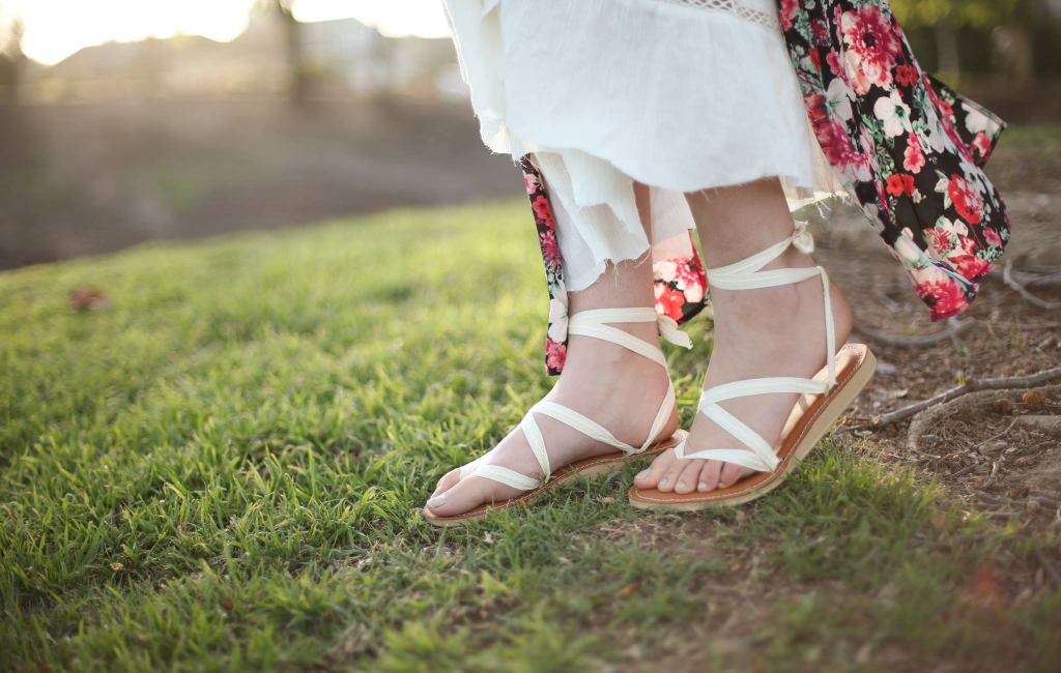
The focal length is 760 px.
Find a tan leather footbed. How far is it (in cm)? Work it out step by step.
Location: (784, 443)
Endpoints: (663, 506), (867, 354)
Size in pixels = √((867 − 663)² + (506 − 354)²) = 254 px
Actual size ≈ 20.8 cm
Depth = focal length × actual size ÷ size in pixels = 760 × 20.8 ÷ 254 = 62.2 cm
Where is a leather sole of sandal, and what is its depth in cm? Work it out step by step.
Location: (557, 479)
Endpoints: (432, 524), (687, 435)
Size in pixels = √((687 − 432)² + (524 − 435)²) = 270 px
Actual size ≈ 24.3 cm
Depth = focal length × actual size ÷ size in pixels = 760 × 24.3 ÷ 270 = 68.4 cm
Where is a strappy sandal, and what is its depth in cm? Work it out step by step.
Location: (805, 410)
Endpoints: (722, 505), (825, 270)
Size in pixels = √((825 − 722)² + (505 − 270)²) = 257 px
Actual size ≈ 21.0 cm
Depth = focal length × actual size ÷ size in pixels = 760 × 21.0 ÷ 257 = 62.1 cm
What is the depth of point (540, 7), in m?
0.583
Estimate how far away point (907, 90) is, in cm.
67.6
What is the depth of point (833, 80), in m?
0.608
